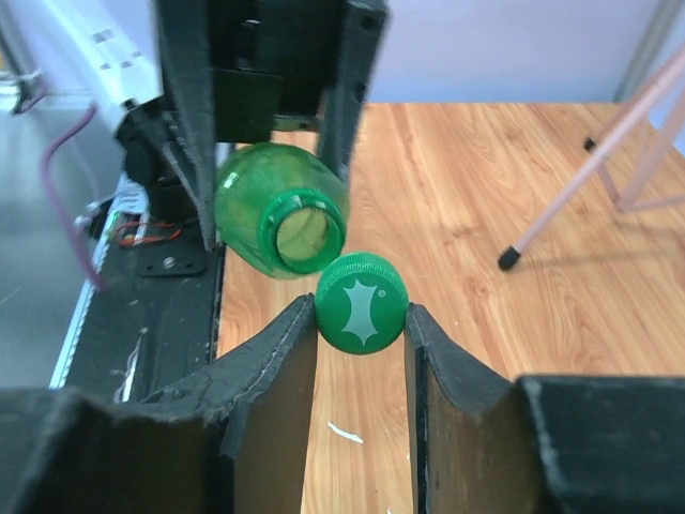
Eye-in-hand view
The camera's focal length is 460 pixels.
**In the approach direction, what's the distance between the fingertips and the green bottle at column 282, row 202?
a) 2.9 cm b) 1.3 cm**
a

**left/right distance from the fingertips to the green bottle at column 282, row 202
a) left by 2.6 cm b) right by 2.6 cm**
a

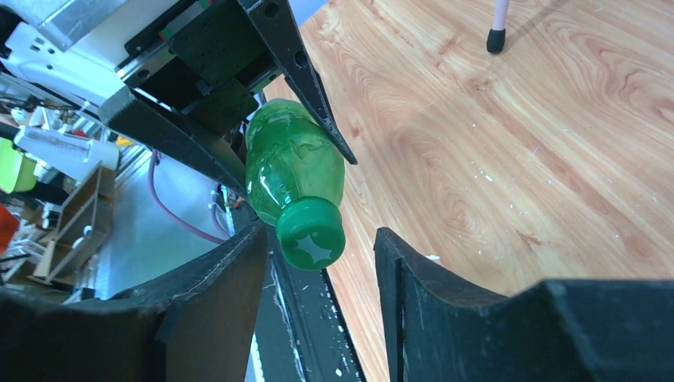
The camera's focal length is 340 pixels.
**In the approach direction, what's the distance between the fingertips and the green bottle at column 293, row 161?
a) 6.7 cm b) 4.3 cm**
b

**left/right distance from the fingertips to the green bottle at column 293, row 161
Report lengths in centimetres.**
Left by 1.5 cm.

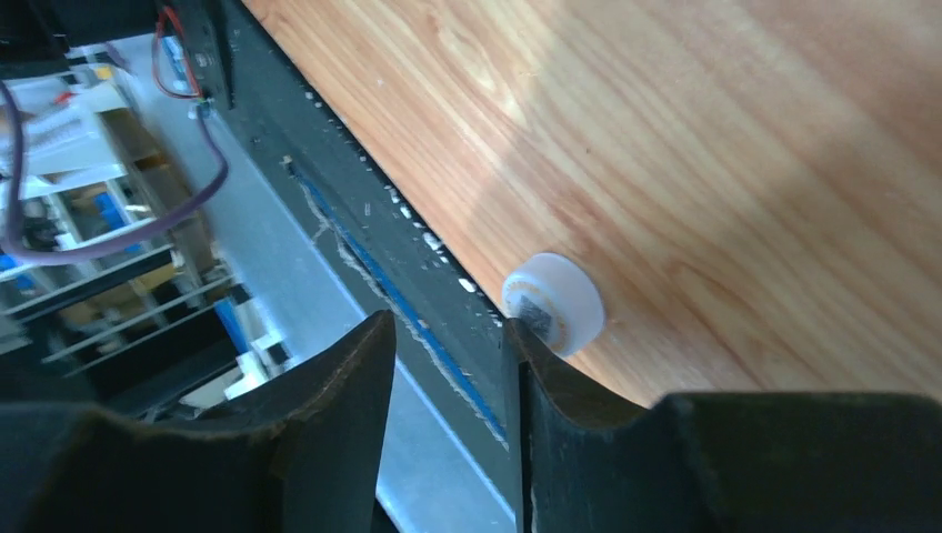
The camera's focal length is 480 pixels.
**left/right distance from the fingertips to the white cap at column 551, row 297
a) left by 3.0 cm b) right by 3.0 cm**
b

